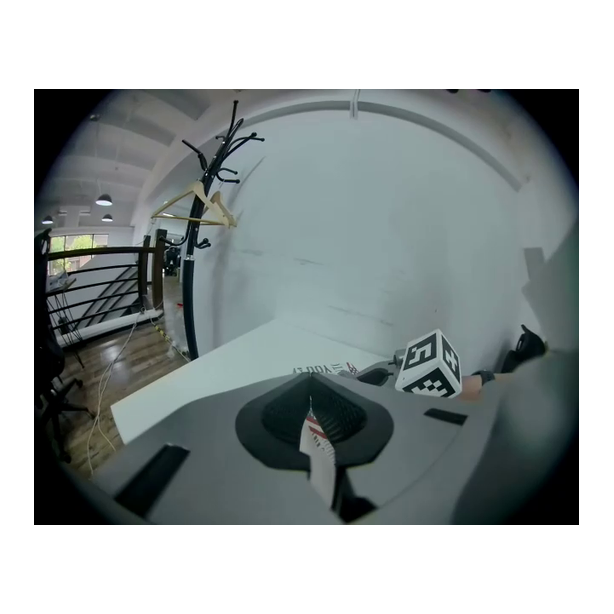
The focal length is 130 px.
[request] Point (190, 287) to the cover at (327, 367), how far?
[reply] 63.2 cm
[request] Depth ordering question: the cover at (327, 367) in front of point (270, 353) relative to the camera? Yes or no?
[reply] yes
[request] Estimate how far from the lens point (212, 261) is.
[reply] 65.0 cm
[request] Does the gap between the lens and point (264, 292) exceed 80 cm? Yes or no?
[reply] no
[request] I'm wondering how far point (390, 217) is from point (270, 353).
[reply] 65.0 cm
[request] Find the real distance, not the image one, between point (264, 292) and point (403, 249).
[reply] 61.7 cm
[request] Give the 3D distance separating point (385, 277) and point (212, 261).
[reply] 91.2 cm
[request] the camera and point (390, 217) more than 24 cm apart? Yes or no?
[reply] yes
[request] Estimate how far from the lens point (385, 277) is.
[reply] 44.0 cm
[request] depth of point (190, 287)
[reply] 44.7 cm
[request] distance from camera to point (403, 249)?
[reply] 40.2 cm
